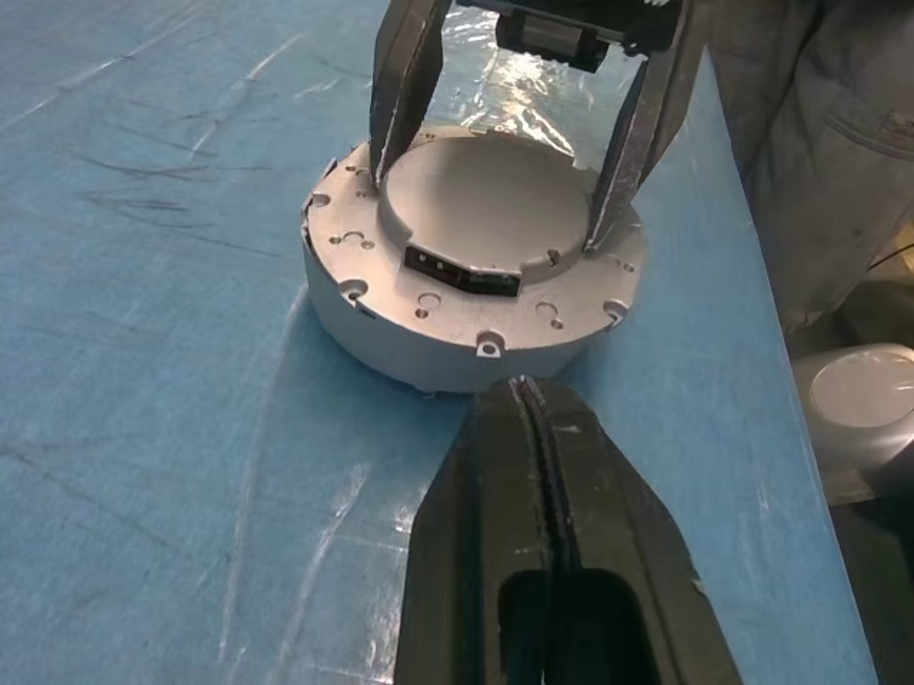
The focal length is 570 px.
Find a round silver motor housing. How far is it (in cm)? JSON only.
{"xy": [452, 277], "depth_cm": 13.8}
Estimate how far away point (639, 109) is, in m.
0.143
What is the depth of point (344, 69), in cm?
28.0
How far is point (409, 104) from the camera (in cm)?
15.5
